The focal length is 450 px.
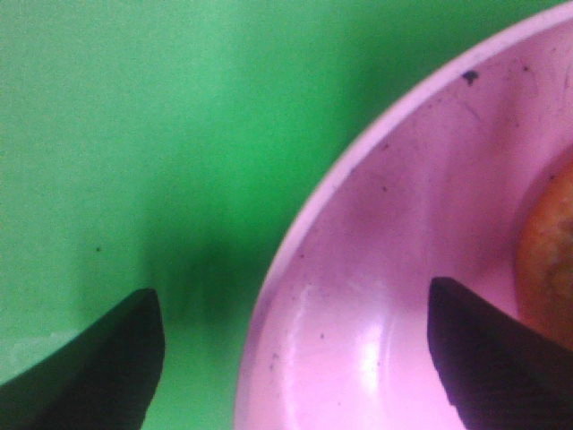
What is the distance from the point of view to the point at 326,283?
0.119 m

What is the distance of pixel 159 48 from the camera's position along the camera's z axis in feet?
0.341

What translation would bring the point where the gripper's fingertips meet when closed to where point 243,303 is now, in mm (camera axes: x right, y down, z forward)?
(-12, -3, 0)

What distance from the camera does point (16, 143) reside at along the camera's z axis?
4.16 inches

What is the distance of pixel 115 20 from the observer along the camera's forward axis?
0.103 metres

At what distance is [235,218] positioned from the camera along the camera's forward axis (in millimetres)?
116

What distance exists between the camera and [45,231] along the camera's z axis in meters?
0.111

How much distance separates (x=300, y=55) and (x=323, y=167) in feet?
0.092

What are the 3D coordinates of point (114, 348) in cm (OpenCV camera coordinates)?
(-3.6, 3.1, 9.4)

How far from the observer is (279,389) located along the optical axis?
124mm

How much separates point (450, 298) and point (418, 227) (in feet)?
0.067

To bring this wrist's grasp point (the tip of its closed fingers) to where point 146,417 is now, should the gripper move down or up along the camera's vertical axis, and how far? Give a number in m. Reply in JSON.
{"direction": "down", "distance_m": 0.029}

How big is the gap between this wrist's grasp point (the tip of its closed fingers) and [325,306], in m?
0.010

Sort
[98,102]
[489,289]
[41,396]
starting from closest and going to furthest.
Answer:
[41,396]
[98,102]
[489,289]

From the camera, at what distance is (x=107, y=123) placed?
0.350 ft

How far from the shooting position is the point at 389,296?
0.402ft

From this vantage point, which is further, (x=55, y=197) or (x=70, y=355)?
(x=55, y=197)

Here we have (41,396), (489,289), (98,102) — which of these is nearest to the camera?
(41,396)

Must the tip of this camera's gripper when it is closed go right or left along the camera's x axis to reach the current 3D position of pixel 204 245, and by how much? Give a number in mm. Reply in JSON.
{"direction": "left", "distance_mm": 22}

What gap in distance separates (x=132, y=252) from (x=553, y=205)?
110mm

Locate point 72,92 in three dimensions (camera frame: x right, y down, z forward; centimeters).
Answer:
(-5.0, -2.4, 10.5)

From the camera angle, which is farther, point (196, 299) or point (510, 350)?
point (196, 299)

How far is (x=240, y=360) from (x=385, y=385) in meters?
0.042

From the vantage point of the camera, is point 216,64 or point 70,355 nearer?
point 70,355

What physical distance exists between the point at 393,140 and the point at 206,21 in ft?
0.173

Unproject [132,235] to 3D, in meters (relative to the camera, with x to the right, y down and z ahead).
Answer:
(-0.039, 0.009, 0.114)

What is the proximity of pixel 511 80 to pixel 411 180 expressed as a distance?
0.112 ft
